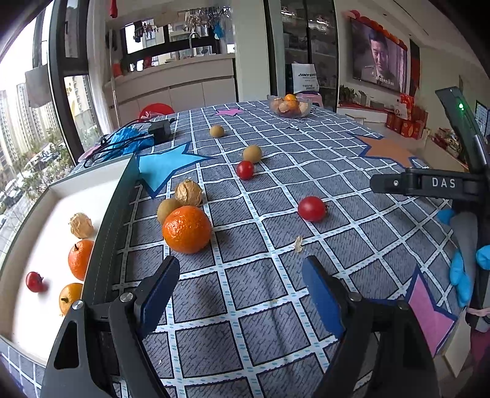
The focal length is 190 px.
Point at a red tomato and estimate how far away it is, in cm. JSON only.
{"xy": [245, 167], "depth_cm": 21.5}
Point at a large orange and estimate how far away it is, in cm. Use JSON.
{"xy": [186, 228], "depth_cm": 13.0}
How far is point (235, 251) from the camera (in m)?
0.146
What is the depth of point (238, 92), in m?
1.446
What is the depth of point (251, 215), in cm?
17.7
